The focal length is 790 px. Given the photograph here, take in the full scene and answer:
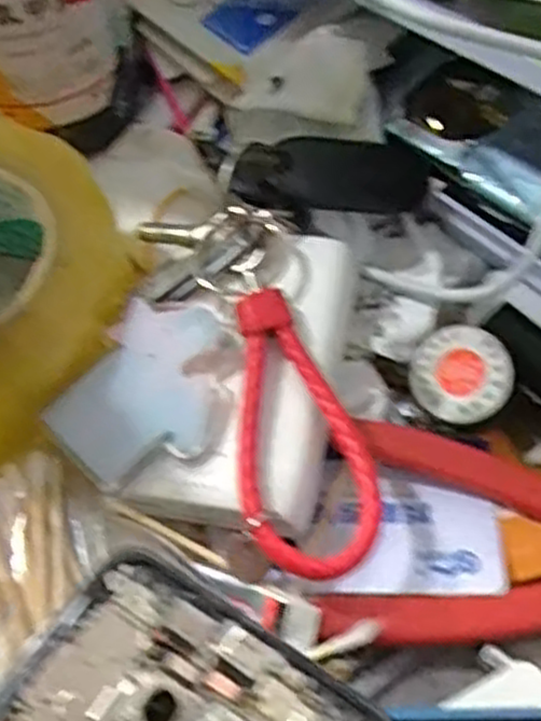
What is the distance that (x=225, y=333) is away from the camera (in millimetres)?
246

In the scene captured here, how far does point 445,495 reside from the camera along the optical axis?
0.801ft

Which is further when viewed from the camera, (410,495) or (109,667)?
(410,495)

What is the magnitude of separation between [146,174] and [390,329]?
12.6 cm

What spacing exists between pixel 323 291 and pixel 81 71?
0.443 ft

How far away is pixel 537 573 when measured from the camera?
231mm

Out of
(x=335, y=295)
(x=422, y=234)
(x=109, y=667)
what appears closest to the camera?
(x=109, y=667)

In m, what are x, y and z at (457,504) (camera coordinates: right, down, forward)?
(0.057, 0.044, 0.242)

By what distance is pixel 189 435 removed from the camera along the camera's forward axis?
0.767 ft

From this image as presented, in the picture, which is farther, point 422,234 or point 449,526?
point 422,234

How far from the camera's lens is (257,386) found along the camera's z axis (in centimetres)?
23.5

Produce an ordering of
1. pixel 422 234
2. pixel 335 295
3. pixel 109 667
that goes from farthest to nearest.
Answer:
pixel 422 234
pixel 335 295
pixel 109 667

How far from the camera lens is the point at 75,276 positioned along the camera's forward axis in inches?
9.82

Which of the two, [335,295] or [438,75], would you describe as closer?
[335,295]

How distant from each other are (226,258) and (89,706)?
0.14m

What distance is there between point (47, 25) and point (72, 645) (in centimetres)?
21.8

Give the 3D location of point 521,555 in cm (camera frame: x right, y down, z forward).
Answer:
(7.3, 5.7, 23.3)

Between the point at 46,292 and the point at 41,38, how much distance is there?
0.350 feet

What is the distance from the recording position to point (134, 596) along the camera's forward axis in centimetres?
17.6

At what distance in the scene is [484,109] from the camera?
293 millimetres

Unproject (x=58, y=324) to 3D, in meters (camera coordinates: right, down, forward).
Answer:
(-0.064, -0.011, 0.240)

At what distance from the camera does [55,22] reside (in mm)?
283

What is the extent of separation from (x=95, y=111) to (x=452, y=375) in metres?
0.18
